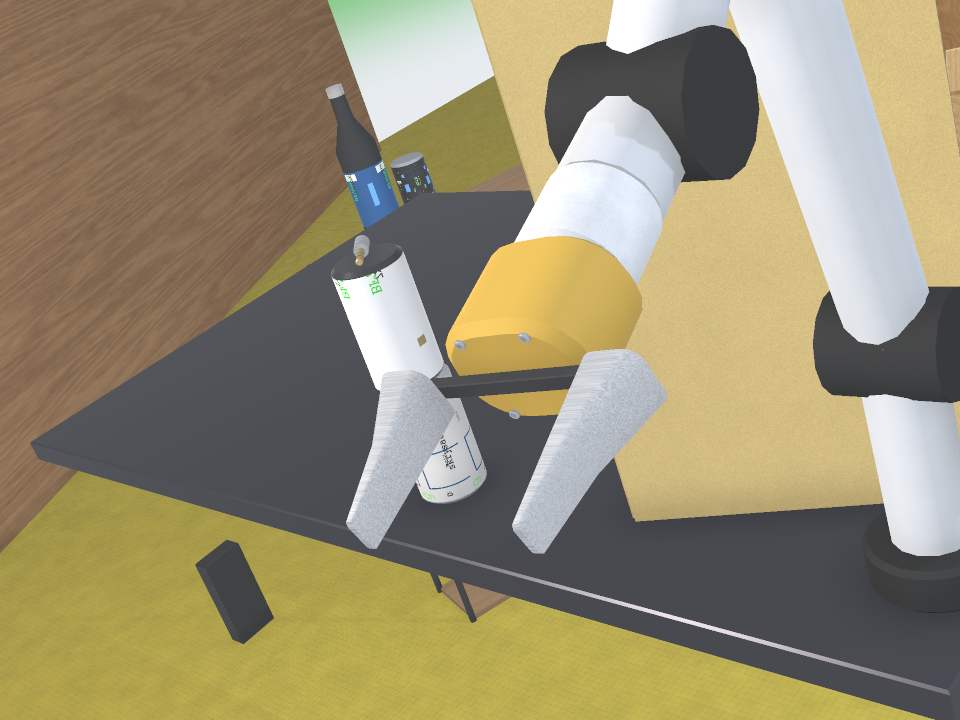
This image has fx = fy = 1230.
### Quick one: depth of the plug @ (x=361, y=248), in m? Return JSON.
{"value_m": 1.065}

### Work out which of the surface at (x=413, y=626) and the can @ (x=387, y=313) is closer to the camera. Return JSON.
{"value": "can @ (x=387, y=313)"}

### I want to know how far the surface at (x=260, y=175) is from the camera. I need it in m. Return JSON.
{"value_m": 5.150}

### Tell me the distance from the viewpoint to the surface at (x=875, y=418). I need it in m. Return JSON.
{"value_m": 0.790}

